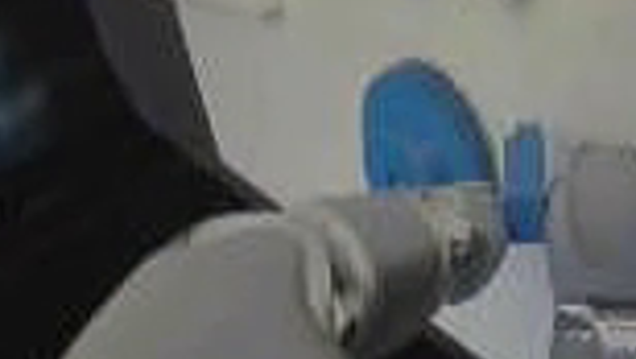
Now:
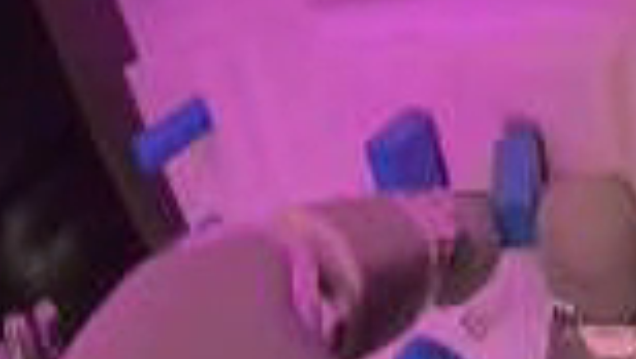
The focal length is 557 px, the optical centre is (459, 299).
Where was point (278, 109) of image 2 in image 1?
out of view
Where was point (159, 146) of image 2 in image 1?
out of view
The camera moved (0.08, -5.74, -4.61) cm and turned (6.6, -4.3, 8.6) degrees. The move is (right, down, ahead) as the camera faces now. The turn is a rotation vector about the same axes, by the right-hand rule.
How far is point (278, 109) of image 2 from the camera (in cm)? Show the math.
In image 1: out of view, so can't triangulate
Depth: about 21.2 cm
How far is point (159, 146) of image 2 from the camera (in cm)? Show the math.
In image 1: out of view, so can't triangulate
Depth: about 22.8 cm
